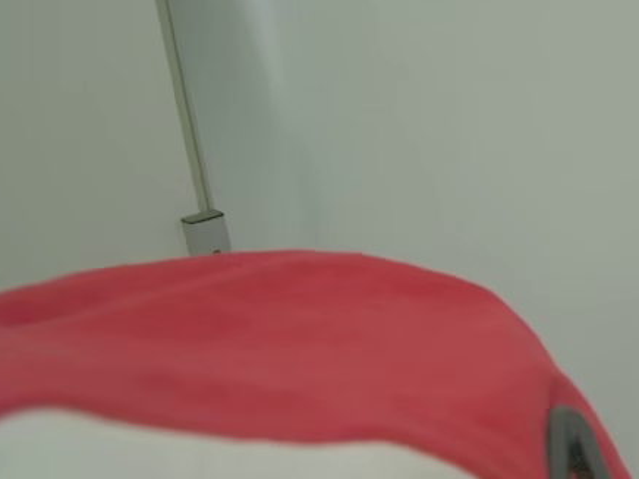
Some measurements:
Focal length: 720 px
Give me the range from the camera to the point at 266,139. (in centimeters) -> The point at 266,139 sits about 106.4 cm away.
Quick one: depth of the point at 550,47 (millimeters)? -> 657 mm, roughly.
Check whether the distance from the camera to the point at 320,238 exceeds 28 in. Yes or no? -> yes
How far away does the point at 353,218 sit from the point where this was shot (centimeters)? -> Its depth is about 96.5 cm.
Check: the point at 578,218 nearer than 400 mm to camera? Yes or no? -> no
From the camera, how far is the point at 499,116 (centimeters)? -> It's 72.7 cm away.
